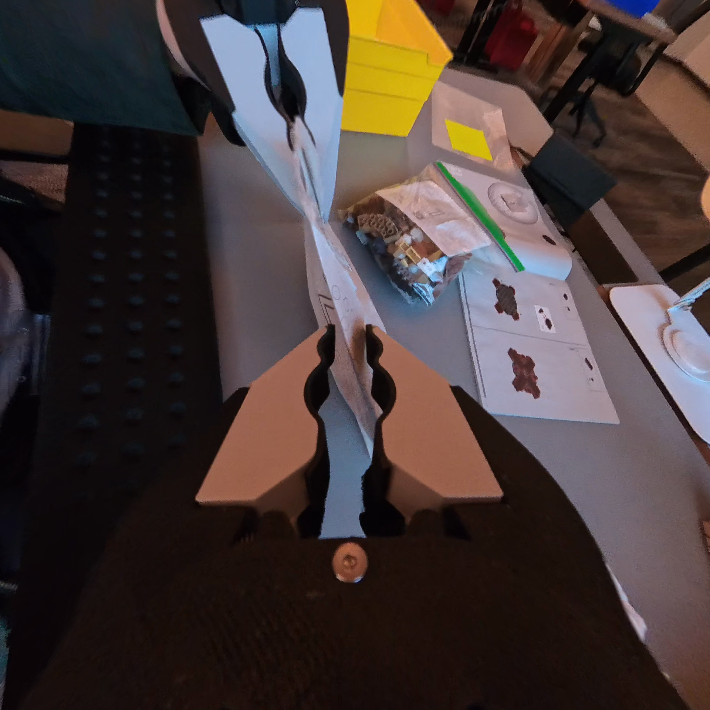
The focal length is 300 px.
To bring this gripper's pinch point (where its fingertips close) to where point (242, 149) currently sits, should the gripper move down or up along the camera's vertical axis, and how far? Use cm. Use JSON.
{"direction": "up", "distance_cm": 22.4}

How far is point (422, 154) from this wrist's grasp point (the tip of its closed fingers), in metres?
0.42

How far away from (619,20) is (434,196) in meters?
2.25

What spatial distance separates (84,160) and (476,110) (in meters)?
0.62

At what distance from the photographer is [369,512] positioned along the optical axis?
0.723 ft

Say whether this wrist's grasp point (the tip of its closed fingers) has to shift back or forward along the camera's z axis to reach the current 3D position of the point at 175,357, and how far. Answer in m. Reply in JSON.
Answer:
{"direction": "forward", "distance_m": 0.056}

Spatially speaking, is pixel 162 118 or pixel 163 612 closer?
pixel 163 612

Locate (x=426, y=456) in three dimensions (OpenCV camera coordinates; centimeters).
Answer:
(1.8, 2.5, 7.3)

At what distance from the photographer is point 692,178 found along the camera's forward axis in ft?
9.65

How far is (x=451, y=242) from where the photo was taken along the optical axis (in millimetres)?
292

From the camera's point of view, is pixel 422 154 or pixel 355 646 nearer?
pixel 355 646

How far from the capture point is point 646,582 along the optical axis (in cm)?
25.9

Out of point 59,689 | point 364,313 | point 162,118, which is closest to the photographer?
point 59,689

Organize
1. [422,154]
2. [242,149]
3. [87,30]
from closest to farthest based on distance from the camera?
[87,30] → [242,149] → [422,154]

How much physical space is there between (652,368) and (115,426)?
57.6cm

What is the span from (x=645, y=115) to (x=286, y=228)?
5.26m

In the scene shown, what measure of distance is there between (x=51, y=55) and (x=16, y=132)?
257mm

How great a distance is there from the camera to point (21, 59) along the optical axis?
8.13 inches

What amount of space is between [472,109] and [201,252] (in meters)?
0.59

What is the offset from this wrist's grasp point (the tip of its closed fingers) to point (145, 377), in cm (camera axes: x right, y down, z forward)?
(-13.7, 2.8, 4.5)

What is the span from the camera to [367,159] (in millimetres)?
401

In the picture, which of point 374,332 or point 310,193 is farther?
point 310,193

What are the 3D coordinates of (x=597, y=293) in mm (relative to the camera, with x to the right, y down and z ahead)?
(346, -88, 425)

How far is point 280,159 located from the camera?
0.16 m

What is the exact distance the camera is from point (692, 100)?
410.1 cm

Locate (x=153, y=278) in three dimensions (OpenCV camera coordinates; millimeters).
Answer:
(-154, -59, 228)

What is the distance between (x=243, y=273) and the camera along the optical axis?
276 millimetres
